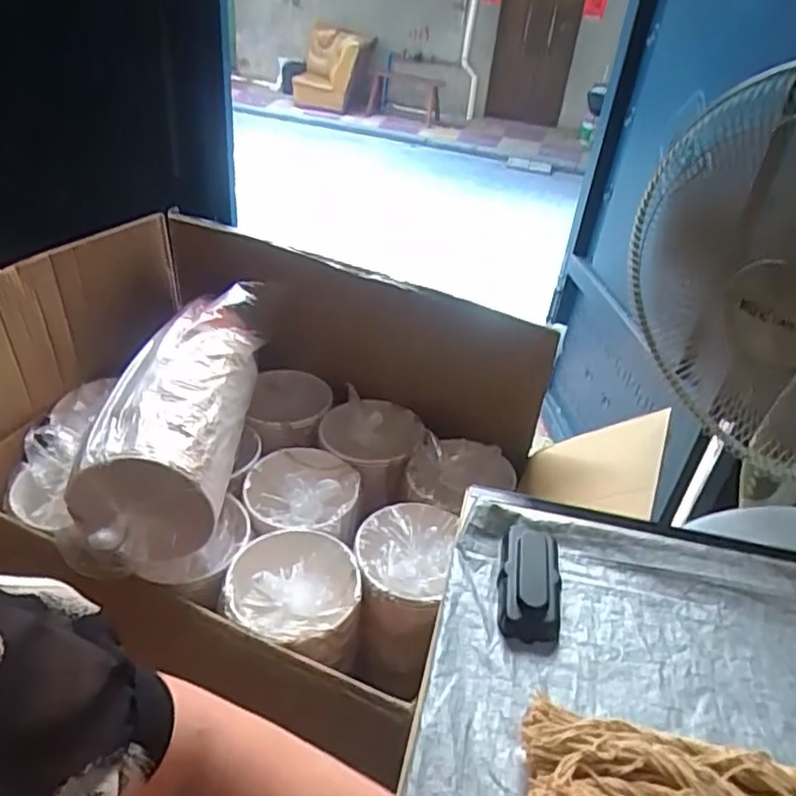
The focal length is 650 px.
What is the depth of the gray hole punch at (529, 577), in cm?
57.6
